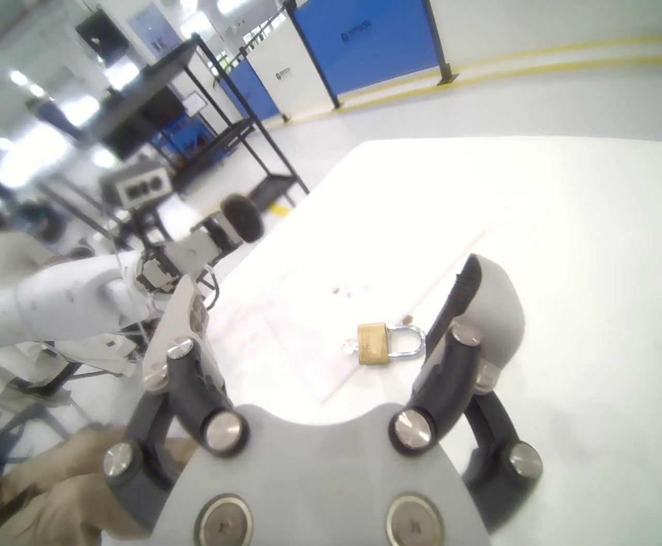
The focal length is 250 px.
Is the separation between the spot at [578, 116] and the camera under 200 cm?
Yes

Is the separation between the spot at [84, 357] and the camera under 59 cm?
No

Is the separation between the spot at [406, 23] and the camera under 120 cm?
No

Is the separation between the spot at [307, 58] and the camera under 100 cm?
No

Is the separation between the spot at [392, 237] and the camera under 70 cm?
Yes

Is the separation between the spot at [501, 394] and the camera under 10 cm?
No

Tell me the distance between the camera and the spot at [347, 405]. (in centimeters)
26.8 cm

